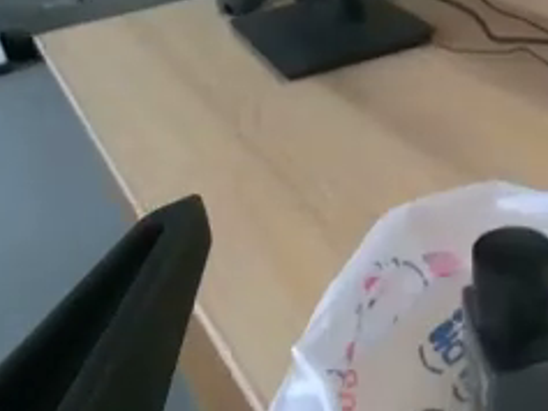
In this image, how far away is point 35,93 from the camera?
10.450ft

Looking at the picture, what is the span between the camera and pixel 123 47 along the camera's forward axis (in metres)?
0.967

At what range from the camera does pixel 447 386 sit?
1.262ft

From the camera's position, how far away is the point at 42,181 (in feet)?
8.532

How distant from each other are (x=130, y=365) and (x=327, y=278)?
0.427 m

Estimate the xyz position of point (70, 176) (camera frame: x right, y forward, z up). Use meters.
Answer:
(-0.609, 2.582, 0.082)

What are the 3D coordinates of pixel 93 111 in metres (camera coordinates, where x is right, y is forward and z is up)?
(-0.172, 0.822, 0.091)

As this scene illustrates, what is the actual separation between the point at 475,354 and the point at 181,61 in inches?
26.45

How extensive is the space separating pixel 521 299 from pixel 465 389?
0.449 ft

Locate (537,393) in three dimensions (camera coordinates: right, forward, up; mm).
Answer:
(96, 266, -70)

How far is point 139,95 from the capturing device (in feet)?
2.745

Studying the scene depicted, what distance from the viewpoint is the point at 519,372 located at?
262mm

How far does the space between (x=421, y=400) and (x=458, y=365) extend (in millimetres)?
29

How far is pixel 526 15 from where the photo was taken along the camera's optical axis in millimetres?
833

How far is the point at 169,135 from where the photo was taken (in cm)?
75.9

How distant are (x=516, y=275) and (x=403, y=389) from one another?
0.456 ft

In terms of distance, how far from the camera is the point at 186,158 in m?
0.715

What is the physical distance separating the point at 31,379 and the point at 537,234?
21.5 centimetres
